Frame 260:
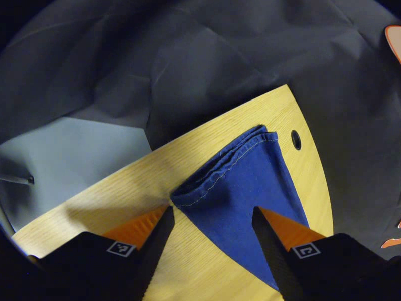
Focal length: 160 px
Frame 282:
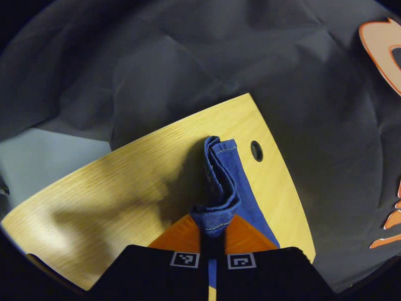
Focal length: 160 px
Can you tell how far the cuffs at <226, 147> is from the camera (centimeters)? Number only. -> 27.6
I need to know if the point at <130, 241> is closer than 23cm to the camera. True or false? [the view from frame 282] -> True.
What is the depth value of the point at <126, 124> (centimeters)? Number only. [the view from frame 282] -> 67.0
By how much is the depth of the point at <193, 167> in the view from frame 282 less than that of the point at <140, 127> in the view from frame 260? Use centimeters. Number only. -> 71.4
